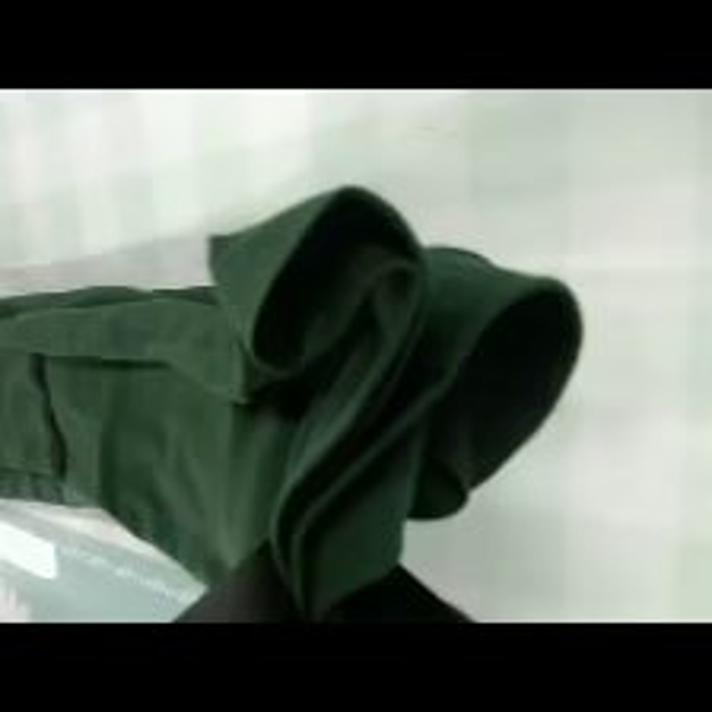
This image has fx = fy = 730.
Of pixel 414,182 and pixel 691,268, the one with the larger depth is pixel 414,182.
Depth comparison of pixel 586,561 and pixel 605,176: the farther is pixel 586,561.
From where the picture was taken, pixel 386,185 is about 282 millimetres away.
